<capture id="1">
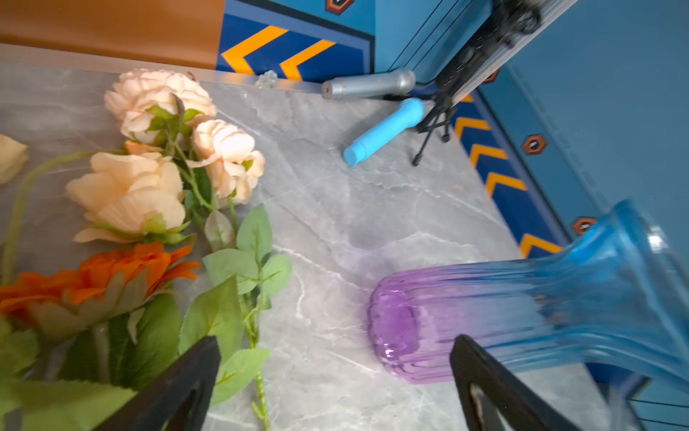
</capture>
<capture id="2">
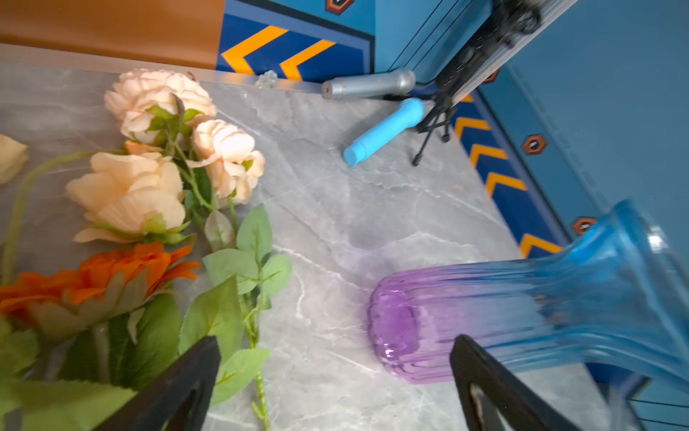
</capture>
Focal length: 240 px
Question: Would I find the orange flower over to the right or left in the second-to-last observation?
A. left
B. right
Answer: A.

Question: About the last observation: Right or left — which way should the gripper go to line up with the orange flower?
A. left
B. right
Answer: A.

